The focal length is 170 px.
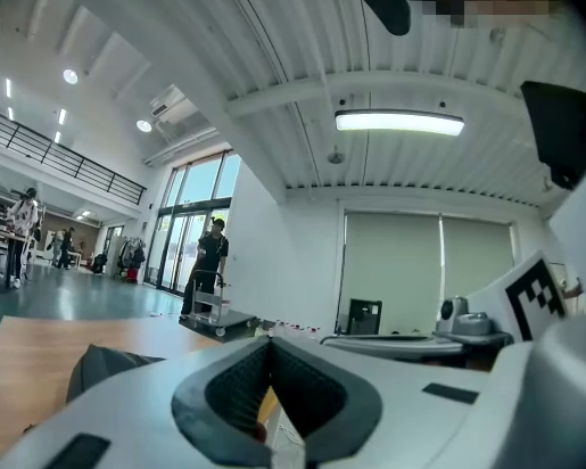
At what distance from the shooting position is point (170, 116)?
3909mm

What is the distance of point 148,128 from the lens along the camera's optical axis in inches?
154.61

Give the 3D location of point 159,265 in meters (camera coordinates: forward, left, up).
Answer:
(4.279, 4.088, -0.902)

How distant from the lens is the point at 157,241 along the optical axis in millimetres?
4638

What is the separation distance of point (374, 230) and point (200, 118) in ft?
18.221

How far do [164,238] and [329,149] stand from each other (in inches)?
208.83

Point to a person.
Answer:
(207, 260)

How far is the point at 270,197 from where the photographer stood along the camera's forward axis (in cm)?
353.0

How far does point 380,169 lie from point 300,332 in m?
2.822

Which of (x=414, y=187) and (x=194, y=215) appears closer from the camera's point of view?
(x=414, y=187)

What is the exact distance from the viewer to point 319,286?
2757mm

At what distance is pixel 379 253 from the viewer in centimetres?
284.3

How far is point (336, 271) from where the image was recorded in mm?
2774

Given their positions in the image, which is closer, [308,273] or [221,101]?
[221,101]

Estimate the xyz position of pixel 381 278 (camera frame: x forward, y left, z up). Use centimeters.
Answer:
(269.9, -149.8, -70.1)

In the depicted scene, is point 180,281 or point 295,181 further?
point 180,281

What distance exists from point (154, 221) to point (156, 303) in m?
3.412

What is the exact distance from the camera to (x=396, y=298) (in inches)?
100.07
